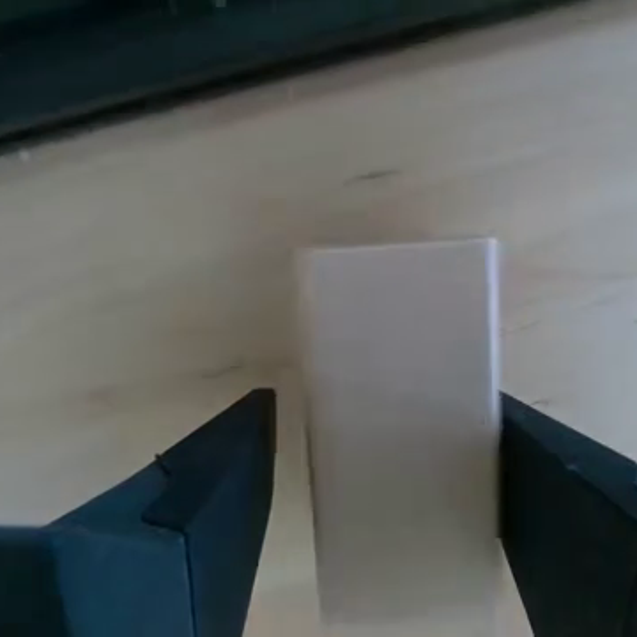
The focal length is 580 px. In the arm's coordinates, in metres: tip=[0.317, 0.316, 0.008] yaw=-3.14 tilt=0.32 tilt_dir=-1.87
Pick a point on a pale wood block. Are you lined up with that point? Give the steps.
Pale wood block: at (402, 319)
Spot straight below the gripper: (372, 423)
Gap right in the image ≈ 0.001 m
Gap up in the image ≈ 0.021 m
Image right, in the arm's axes = (cos(yaw), sin(yaw)) = (cos(-3.14), sin(-3.14)) = (-1.000, -0.002)
Image up, in the arm's axes = (-sin(yaw), cos(yaw)) = (0.002, -1.000)
Move = gap right × image right + gap up × image up = 0.001 × (-1.000, -0.002) + 0.021 × (0.002, -1.000) = (-0.001, -0.021) m
Target = tip + move = (0.317, 0.316) + (-0.001, -0.021) = (0.316, 0.295) m
Length of the move = √((-0.001)² + (-0.021)²) = 0.021 m
Lined up (within 0.02 m)? 0.021 ≥ 0.02, so no
